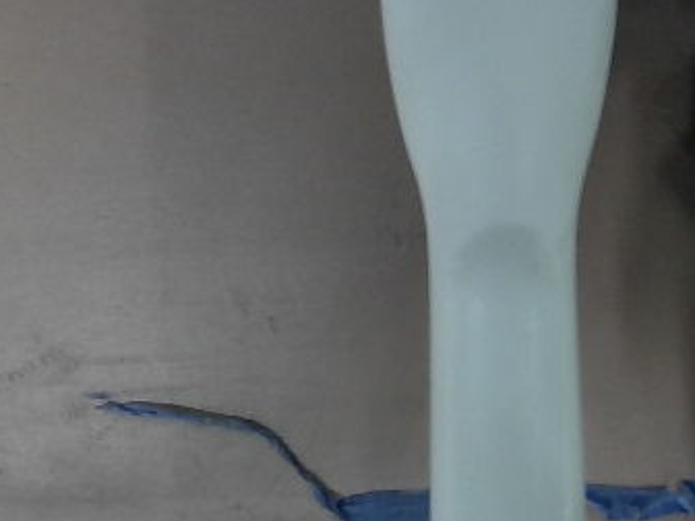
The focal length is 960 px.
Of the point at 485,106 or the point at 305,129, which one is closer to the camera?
the point at 485,106

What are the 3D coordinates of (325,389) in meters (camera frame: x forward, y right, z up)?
(0.242, -0.005, -0.033)

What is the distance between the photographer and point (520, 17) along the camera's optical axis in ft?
0.475

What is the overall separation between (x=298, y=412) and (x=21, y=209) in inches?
3.42

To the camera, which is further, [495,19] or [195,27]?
[195,27]

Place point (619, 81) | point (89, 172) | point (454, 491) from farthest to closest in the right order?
point (89, 172) → point (619, 81) → point (454, 491)

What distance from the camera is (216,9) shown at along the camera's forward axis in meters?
0.238

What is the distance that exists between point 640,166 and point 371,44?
2.77 inches

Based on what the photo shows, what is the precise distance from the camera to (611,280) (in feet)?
0.742

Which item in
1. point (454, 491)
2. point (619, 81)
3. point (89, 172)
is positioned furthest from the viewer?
point (89, 172)

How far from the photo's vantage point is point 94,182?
24.8 centimetres

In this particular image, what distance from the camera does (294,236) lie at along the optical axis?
0.240m

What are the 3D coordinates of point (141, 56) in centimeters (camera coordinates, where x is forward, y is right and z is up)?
(24.3, -5.0, 5.0)

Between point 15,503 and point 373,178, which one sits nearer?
point 373,178

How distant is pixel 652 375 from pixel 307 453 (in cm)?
8.9

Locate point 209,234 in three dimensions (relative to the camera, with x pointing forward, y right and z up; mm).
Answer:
(244, -34, 6)

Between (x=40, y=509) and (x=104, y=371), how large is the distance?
4.2 cm

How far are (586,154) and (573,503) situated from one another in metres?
0.055

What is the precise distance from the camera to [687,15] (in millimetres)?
217

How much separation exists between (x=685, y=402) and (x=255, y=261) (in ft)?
0.365

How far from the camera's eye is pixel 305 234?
23.9 centimetres

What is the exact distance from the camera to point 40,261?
0.831 feet

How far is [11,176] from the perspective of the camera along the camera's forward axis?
253 millimetres
